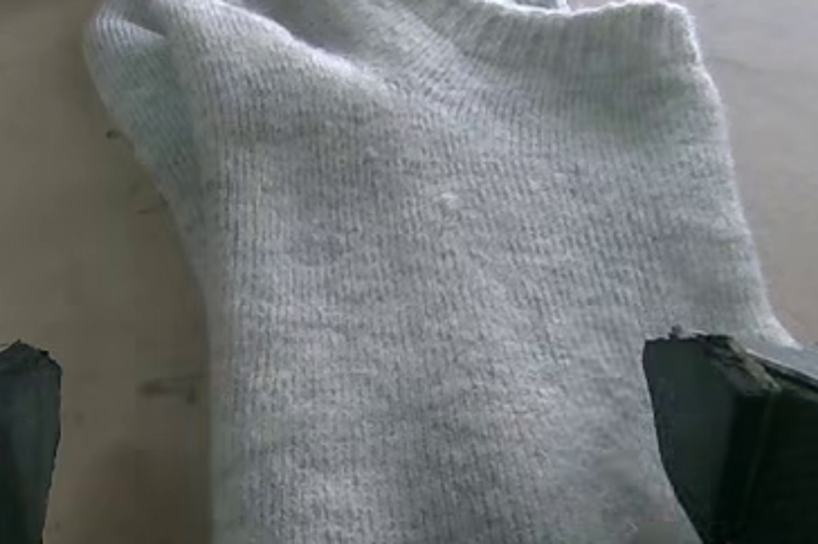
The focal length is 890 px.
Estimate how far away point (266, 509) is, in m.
0.098
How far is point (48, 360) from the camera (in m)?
0.099
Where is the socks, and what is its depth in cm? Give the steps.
Location: (457, 318)
Edges: (211, 432), (772, 307)
Size in the image = √((772 - 211)² + (432 - 307)²) = 575 px
Physical size ≈ 7.8 cm
Depth = focal length × physical size / size in the image = 890 × 7.8 / 575 = 12.1 cm
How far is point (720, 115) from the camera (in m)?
0.146
